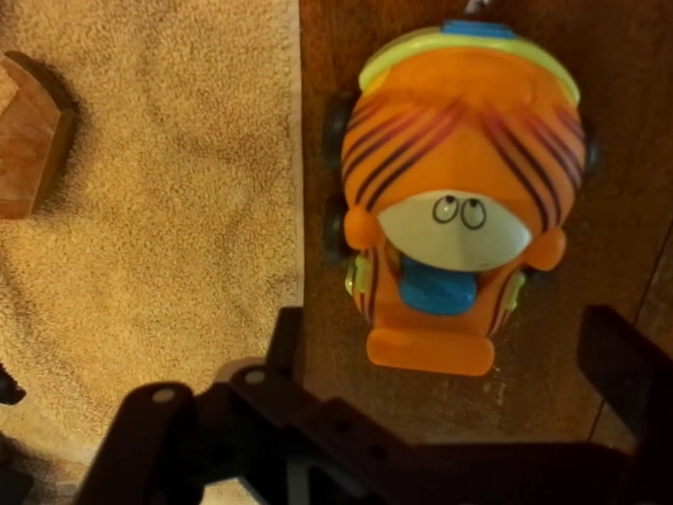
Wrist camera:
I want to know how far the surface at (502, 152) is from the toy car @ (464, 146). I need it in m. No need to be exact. 0.01
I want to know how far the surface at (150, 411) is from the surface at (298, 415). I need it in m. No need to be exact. 0.03
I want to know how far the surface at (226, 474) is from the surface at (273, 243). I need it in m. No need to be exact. 0.14
